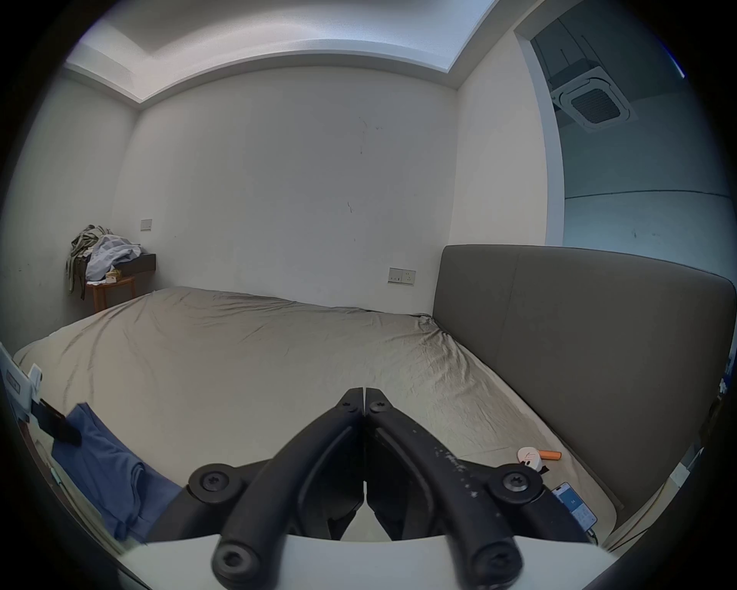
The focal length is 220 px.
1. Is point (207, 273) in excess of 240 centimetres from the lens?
no
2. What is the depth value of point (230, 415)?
38.9 centimetres
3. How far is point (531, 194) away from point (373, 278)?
102.8 centimetres
